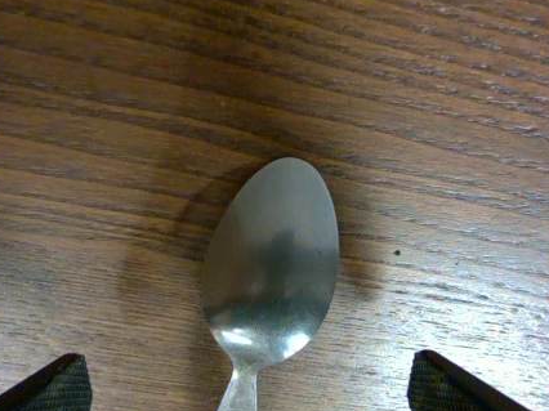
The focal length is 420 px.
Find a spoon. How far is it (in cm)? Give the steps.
Location: (269, 268)
Endpoints: (203, 305), (326, 310)
Size in the image = √((326 - 203)² + (310 - 305)²) = 123 px
Actual size ≈ 2.7 cm
Distance from the camera = focal length × actual size / size in the image = 420 × 2.7 / 123 = 9.2 cm
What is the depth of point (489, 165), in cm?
9.1
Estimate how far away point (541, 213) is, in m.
0.096
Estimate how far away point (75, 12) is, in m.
0.077
